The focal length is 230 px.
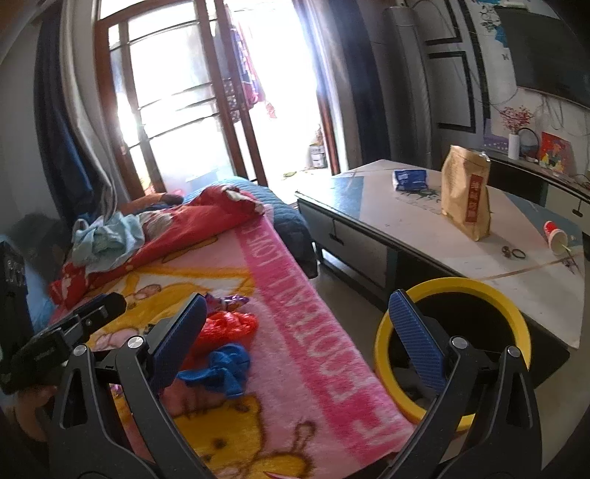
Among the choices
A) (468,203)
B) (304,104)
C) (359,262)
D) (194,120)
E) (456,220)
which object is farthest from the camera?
(304,104)

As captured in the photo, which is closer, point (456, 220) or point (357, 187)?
point (456, 220)

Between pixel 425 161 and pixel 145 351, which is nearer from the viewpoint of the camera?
pixel 145 351

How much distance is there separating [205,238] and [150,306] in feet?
0.792

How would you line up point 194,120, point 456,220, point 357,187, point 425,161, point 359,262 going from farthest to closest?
point 425,161 > point 194,120 > point 357,187 > point 359,262 > point 456,220

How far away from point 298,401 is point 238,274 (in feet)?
0.865

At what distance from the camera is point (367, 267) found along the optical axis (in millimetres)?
855

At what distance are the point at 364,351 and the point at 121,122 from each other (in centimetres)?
202.2

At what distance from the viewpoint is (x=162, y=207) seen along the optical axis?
1.126 meters

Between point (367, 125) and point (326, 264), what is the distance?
1.261 metres

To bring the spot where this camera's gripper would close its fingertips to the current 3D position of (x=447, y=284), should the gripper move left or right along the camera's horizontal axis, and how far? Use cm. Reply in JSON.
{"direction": "right", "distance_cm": 27.6}

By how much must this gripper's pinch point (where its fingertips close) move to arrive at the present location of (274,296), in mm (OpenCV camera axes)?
(-34, 60, 219)

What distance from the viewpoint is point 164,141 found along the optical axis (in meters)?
1.376

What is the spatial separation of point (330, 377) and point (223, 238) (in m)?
0.431

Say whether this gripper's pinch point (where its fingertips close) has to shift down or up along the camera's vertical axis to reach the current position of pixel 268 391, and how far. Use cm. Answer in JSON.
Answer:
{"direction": "down", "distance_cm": 13.9}

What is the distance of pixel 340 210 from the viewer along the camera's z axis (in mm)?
862

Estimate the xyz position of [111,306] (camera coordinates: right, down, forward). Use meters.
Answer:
(-0.140, 0.055, 0.124)

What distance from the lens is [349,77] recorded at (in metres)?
1.434

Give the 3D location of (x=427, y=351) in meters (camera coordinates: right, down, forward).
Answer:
(0.051, 0.045, 0.069)

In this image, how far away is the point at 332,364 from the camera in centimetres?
22.9

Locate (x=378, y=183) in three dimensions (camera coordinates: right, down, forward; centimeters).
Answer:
(40.4, -24.6, 102.6)

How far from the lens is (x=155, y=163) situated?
1.391 meters

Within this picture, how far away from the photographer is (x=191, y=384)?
219 mm

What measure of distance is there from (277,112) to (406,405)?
8.797 feet

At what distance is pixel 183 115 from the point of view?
136.5 cm

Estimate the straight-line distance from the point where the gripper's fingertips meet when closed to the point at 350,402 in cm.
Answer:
15.6

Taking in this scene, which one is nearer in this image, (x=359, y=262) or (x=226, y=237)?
(x=226, y=237)
